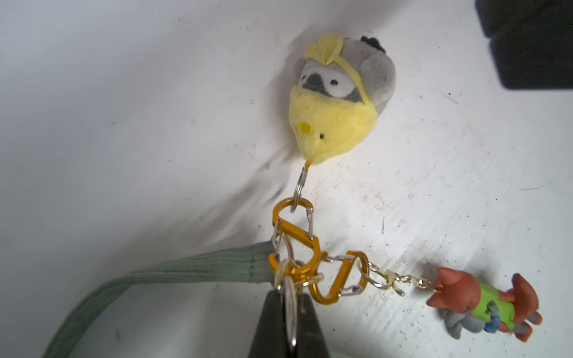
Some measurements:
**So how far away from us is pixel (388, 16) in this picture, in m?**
0.216 m

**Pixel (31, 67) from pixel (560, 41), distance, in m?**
0.294 m

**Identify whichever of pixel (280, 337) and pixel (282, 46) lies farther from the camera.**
pixel (282, 46)

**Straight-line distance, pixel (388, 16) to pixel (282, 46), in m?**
0.101 m

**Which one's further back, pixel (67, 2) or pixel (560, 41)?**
pixel (67, 2)

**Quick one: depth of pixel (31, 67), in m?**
0.186 m

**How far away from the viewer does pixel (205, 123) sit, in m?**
0.189 m

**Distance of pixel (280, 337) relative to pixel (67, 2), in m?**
0.274 m

